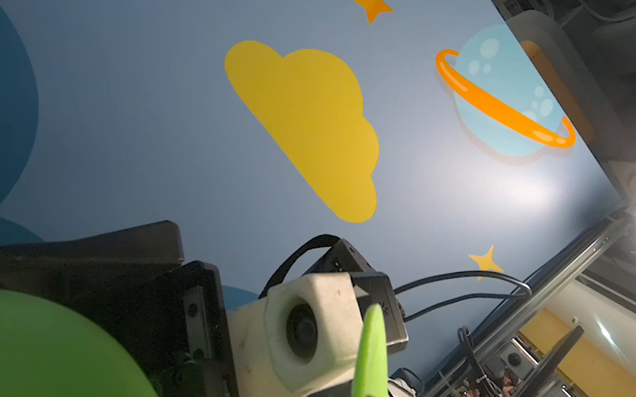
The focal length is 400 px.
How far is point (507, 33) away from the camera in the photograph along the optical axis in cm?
68.1

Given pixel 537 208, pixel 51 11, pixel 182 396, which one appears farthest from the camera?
pixel 537 208

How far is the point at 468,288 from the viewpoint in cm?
76.5

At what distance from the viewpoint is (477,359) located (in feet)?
2.467

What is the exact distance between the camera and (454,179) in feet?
2.378

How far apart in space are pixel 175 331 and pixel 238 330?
1.36 inches

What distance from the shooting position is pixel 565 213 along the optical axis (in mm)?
751

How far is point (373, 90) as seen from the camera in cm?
68.7

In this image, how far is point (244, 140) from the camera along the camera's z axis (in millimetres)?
690

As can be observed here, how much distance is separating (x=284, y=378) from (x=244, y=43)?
23.60 inches

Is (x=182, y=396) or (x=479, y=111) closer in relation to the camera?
(x=182, y=396)

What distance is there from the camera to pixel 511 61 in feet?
2.266

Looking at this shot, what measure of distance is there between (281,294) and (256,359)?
52 mm

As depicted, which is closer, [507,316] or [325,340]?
[325,340]

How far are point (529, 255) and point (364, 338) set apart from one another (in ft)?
2.543

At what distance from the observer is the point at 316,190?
2.340 feet

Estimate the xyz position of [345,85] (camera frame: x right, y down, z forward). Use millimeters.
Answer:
(49, -178, 682)

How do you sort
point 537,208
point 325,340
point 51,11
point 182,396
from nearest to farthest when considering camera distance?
point 325,340
point 182,396
point 51,11
point 537,208

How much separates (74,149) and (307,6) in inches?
17.11

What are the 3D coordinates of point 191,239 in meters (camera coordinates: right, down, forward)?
(-0.216, 0.068, 0.717)

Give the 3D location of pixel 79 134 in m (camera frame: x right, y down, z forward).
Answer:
(-0.381, -0.096, 0.674)

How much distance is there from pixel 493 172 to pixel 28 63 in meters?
0.790

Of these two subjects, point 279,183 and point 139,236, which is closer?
point 139,236
